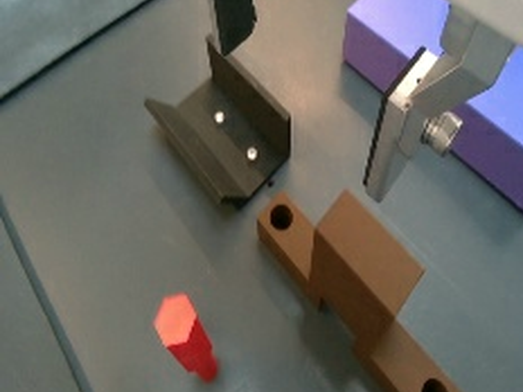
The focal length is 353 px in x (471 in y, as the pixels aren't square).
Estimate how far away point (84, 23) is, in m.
0.427
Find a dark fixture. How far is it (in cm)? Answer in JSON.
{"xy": [222, 138], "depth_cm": 36.3}
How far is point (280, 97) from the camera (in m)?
0.394
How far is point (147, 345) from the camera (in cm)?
28.3
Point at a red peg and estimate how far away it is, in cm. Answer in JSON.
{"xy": [188, 336], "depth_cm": 19.0}
